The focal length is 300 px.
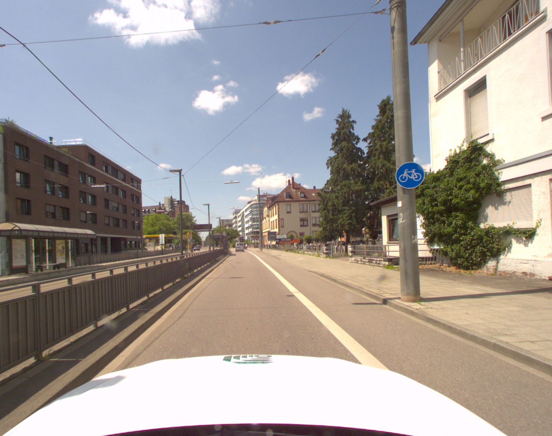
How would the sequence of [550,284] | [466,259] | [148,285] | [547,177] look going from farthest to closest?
[466,259]
[547,177]
[550,284]
[148,285]

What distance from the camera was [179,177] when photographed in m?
12.9

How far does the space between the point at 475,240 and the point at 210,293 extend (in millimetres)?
9515

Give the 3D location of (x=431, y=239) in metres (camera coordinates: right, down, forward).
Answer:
(6.45, 0.97, 13.54)

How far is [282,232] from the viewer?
7256 centimetres

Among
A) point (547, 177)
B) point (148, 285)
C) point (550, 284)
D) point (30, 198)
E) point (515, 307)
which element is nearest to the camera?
point (515, 307)

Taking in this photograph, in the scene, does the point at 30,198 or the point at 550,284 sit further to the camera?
the point at 30,198

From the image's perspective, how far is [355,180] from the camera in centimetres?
3589

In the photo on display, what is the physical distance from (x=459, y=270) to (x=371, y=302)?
6522 millimetres

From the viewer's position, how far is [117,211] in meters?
54.2

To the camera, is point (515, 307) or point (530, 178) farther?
point (530, 178)

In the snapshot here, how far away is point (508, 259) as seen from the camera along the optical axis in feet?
33.9

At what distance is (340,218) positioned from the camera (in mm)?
32006

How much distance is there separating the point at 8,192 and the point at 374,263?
34.1 m

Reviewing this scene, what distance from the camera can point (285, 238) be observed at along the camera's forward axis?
61933mm

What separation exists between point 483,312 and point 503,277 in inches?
207

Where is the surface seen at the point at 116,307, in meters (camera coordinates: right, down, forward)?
(-3.15, 1.73, 5.46)

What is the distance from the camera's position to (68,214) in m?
37.7

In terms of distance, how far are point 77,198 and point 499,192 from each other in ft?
151

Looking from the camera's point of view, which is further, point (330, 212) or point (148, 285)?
point (330, 212)

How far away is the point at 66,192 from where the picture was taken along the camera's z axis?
124ft

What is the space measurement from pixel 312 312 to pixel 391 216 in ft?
42.7

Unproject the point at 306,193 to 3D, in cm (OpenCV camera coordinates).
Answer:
(715, -597, 7742)
